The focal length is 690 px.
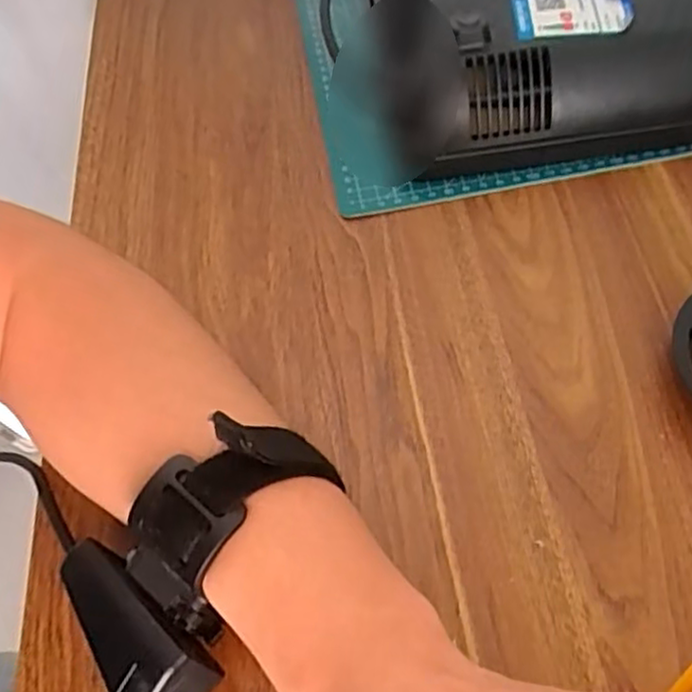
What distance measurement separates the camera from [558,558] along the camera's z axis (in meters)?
0.269

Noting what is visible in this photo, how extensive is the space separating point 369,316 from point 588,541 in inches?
6.14

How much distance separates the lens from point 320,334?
0.357 metres

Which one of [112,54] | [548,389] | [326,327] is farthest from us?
[112,54]

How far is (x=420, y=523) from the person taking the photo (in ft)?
0.948

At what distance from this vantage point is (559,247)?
0.363 metres

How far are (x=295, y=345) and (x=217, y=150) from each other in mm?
165

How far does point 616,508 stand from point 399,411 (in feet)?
0.352

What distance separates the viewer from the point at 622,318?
13.15 inches

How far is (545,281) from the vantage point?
354mm

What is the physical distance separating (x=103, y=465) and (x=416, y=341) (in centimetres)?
15.5

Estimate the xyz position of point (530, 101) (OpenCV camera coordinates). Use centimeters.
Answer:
(10.5, -13.7, 39.2)

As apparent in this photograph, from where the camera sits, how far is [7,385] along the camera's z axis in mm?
295

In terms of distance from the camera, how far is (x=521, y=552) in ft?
0.896

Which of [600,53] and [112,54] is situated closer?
[600,53]

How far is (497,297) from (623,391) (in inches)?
3.17

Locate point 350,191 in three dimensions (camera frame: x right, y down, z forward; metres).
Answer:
(0.004, -0.087, 0.408)

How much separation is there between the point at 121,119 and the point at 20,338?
0.254 metres

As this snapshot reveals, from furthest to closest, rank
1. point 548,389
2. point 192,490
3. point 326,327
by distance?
point 326,327
point 548,389
point 192,490

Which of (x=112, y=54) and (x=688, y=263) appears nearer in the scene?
(x=688, y=263)

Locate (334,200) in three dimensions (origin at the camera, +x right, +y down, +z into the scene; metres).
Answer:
(-0.005, -0.083, 0.412)

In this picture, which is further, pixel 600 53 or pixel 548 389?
pixel 600 53

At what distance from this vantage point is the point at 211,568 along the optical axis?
22.7cm
